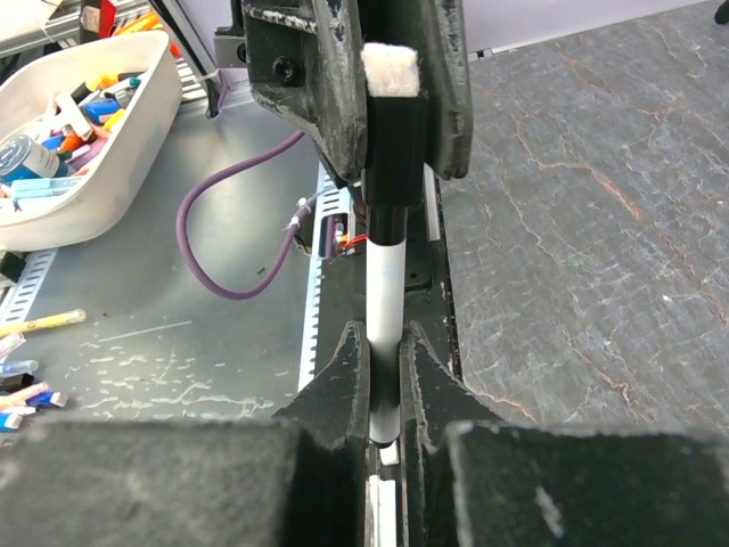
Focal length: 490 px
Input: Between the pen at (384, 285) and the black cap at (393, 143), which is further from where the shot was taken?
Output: pen
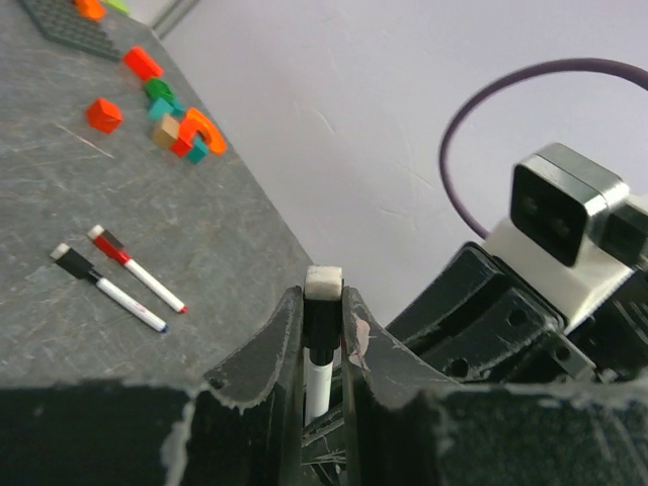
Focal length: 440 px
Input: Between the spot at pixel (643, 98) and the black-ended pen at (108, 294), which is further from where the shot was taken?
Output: spot at pixel (643, 98)
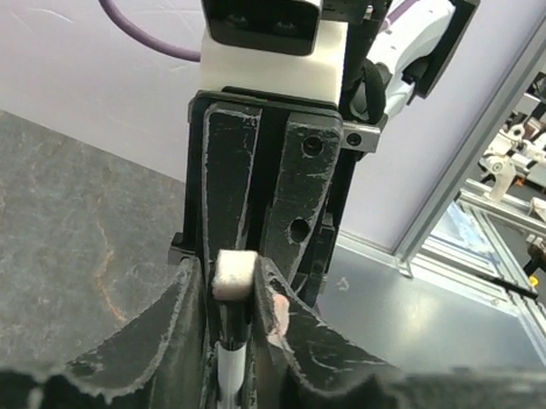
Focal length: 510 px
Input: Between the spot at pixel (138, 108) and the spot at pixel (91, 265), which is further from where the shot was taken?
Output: spot at pixel (138, 108)
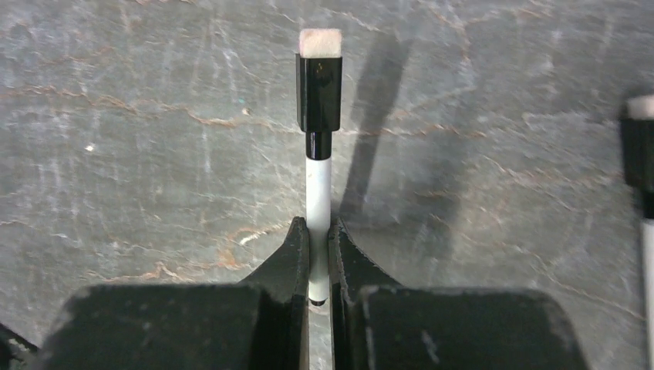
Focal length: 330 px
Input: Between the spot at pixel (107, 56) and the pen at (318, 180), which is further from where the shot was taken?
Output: spot at pixel (107, 56)
